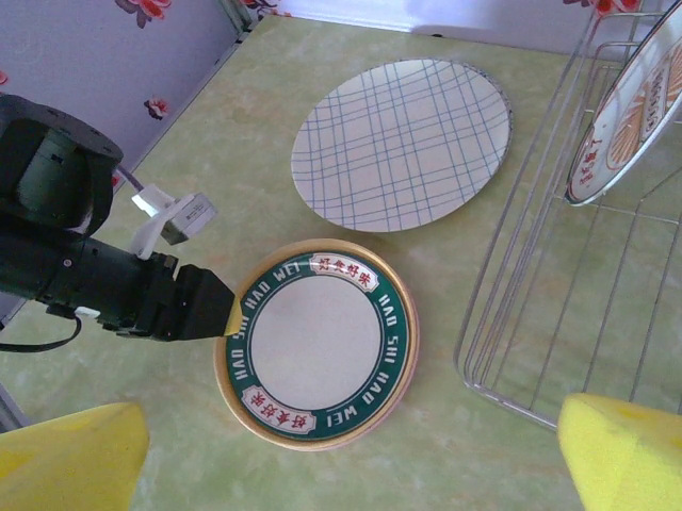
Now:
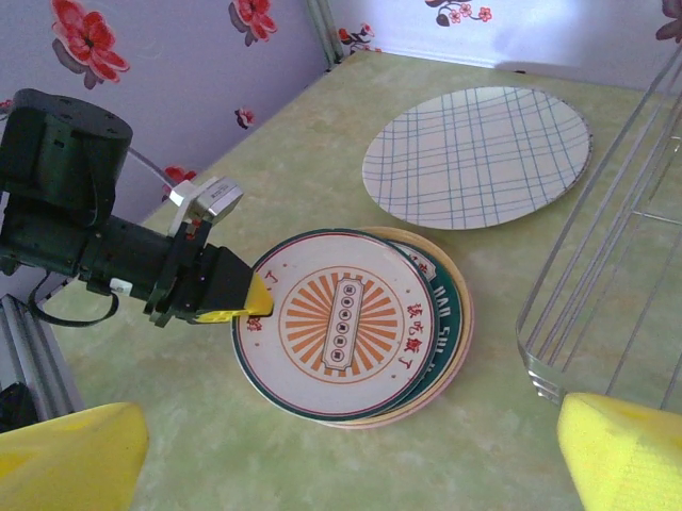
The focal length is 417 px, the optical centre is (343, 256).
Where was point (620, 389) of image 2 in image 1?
[552, 370]
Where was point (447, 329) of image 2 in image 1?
[395, 338]
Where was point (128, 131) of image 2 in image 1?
moved
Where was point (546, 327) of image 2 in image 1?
[485, 319]
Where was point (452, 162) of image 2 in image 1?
[380, 152]
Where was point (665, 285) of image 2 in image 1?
[585, 265]
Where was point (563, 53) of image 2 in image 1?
[477, 15]
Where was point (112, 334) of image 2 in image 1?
[67, 379]
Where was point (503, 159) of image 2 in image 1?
[430, 144]
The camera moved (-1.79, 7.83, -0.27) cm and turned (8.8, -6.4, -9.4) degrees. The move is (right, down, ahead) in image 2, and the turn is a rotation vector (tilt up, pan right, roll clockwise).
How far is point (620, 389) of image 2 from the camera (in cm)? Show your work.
Same point in image 1: (552, 370)
Lens distortion: small
With the camera's turn undone = (552, 370) rotated by (-8.8, 6.4, 9.4) degrees = (600, 495)
Parallax in y = 495 - 389 = 106 px
Pixels from centre = 495 - 256 = 239 px
Depth = (focal length * move down - pixels from centre * move ahead) / parallax = (417 * 7.83 - 239 * (-0.27)) / 106 = (3265.11 - (-64.53)) / 106 = 3329.64 / 106 = 31.4 cm
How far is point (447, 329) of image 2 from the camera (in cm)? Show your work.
Same point in image 1: (395, 338)
Lens distortion: small
With the camera's turn undone = (395, 338) rotated by (-8.8, 6.4, 9.4) degrees = (426, 421)
Parallax in y = 421 - 329 = 92 px
Pixels from centre = 421 - 256 = 165 px
Depth = (focal length * move down - pixels from centre * move ahead) / parallax = (417 * 7.83 - 165 * (-0.27)) / 92 = (3265.11 - (-44.55)) / 92 = 3309.66 / 92 = 36.0 cm
